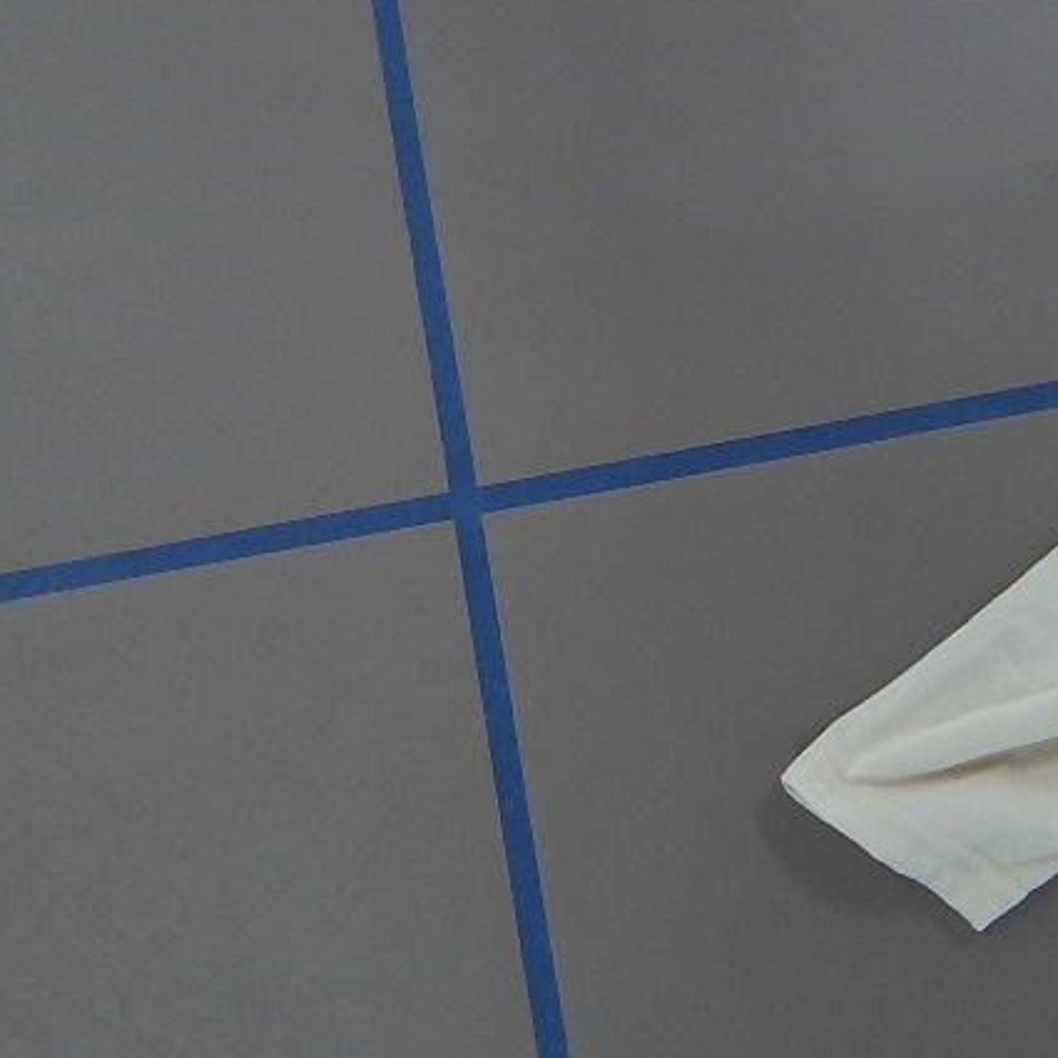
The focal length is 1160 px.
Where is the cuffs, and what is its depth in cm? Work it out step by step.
Pixel: (949, 850)
Edges: (789, 765), (1008, 907)
Size in the image = √((1008 - 789)² + (907 - 765)²) = 261 px
Real size ≈ 8.5 cm
Distance from the camera = focal length · real size / size in the image = 1160 · 8.5 / 261 = 37.8 cm
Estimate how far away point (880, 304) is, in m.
0.424
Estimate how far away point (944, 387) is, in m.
0.418
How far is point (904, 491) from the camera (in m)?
0.411
